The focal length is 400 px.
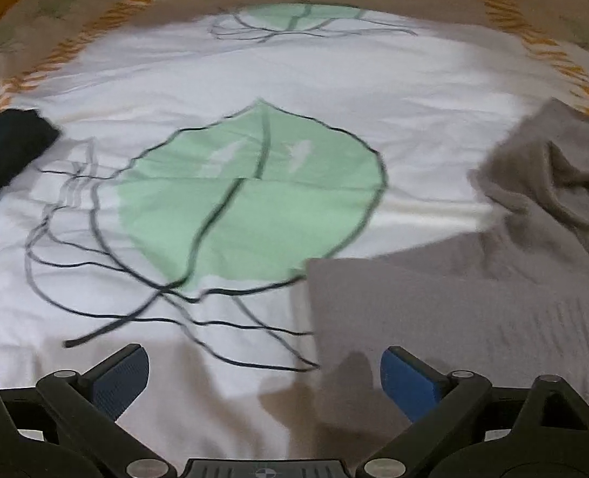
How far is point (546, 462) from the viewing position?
54 millimetres

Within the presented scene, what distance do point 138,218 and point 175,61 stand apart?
0.883 ft

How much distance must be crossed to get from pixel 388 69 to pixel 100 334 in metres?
0.410

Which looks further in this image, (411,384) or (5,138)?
(5,138)

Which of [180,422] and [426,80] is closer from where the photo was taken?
[180,422]

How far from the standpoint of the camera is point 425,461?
0.062 meters

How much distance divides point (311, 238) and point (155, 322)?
0.368 feet

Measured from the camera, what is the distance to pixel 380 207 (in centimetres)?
27.9

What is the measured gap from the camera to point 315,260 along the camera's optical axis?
0.766 ft

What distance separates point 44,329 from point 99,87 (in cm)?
35.1

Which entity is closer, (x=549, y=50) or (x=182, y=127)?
(x=182, y=127)

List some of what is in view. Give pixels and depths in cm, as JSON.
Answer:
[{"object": "bedspread", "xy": [215, 77], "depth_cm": 42.9}]

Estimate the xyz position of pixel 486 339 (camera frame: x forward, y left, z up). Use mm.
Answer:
(189, -102, -51)

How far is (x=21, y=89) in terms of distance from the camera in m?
0.489

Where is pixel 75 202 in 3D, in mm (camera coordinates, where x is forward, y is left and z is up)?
(301, 183, 33)

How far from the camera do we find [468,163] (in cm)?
31.8

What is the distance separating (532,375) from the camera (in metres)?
0.172

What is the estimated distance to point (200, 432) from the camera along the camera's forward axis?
16.9 cm
